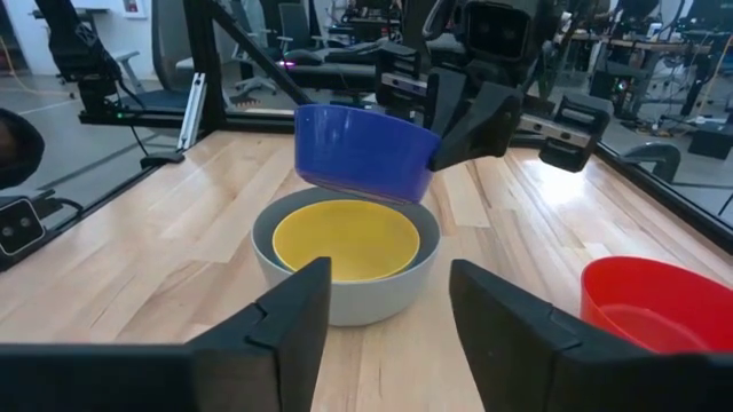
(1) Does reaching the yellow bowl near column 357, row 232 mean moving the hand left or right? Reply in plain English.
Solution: Relative to my fingers, the yellow bowl near column 357, row 232 is on my left.
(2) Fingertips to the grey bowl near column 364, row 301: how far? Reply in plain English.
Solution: The Euclidean distance from the gripper fingertips to the grey bowl near column 364, row 301 is 174mm.
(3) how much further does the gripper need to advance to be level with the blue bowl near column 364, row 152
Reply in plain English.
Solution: The approach depth from the fingertips to the blue bowl near column 364, row 152 is about 142mm.
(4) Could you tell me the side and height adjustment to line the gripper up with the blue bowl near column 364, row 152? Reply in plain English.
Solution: To aim the arm at the blue bowl near column 364, row 152, jog it 9mm to the left and 4mm up.
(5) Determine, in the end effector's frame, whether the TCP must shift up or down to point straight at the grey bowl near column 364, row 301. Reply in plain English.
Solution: In the gripper's frame, pointing straight at the grey bowl near column 364, row 301 requires the gripper to move down.
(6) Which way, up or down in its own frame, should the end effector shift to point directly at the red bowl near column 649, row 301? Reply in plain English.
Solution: In the gripper frame, the vertical direction toward the red bowl near column 649, row 301 is down.
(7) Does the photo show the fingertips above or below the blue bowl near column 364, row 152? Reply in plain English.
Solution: The fingertips appear below the blue bowl near column 364, row 152 in the photo.
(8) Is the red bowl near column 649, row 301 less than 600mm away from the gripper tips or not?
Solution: yes
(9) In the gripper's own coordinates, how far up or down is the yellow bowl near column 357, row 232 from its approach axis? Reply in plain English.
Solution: For the arm to point straight at the yellow bowl near column 357, row 232, its up/down shift in the gripper's own frame is 94mm down.
